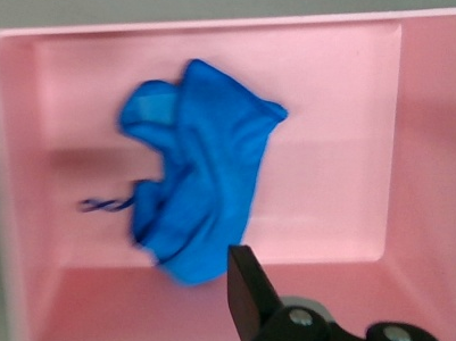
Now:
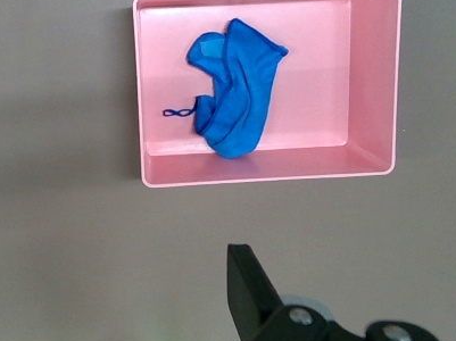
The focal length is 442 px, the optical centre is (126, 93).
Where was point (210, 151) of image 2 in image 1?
[156, 268]
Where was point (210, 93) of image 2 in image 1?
[158, 176]
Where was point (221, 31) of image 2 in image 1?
[172, 79]
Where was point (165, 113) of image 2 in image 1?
[82, 205]
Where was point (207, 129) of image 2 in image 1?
[150, 237]
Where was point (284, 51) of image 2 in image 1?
[282, 114]
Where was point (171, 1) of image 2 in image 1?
[81, 30]
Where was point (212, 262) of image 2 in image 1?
out of view
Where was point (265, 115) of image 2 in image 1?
[245, 220]
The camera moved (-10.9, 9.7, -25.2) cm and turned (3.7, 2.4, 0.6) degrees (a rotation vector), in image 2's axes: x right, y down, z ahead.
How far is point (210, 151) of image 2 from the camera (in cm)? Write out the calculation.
Same point in image 1: (156, 268)
Lens distortion: small
With the camera's turn undone = (156, 268) rotated by (-3.7, -2.4, -0.6) degrees = (140, 301)
Parallax in y = 301 - 151 = 150 px
Pixels from centre = 301 - 93 = 208 px
Depth = (focal length × move down - pixels from centre × move ahead) / parallax = (442 × 9.7 - 208 × (-25.2)) / 150 = (4287.4 - (-5241.6)) / 150 = 9529 / 150 = 63.5 cm
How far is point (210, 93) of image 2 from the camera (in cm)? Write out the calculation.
Same point in image 1: (158, 176)
Lens distortion: small
With the camera's turn undone = (158, 176) rotated by (-3.7, -2.4, -0.6) degrees = (141, 205)
Parallax in y = 205 - 93 = 112 px
Pixels from centre = 205 - 93 = 112 px
Depth = (focal length × move down - pixels from centre × move ahead) / parallax = (442 × 9.7 - 112 × (-25.2)) / 112 = (4287.4 - (-2822.4)) / 112 = 7109.8 / 112 = 63.5 cm
